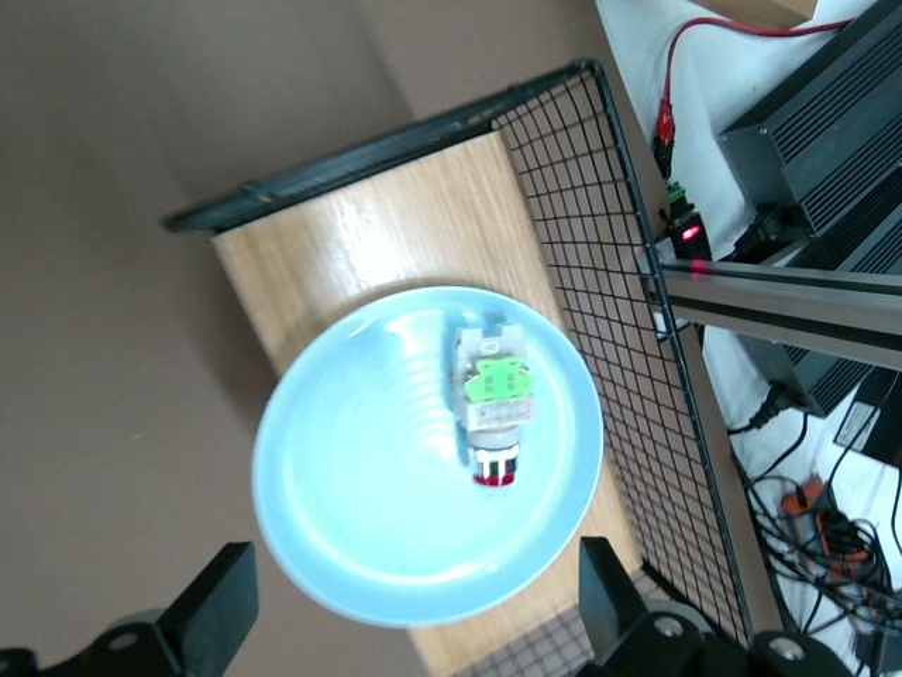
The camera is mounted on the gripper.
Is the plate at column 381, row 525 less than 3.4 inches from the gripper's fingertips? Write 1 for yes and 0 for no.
0
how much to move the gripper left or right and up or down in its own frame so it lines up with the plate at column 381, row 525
1.2 inches to the left, then 1.8 inches down
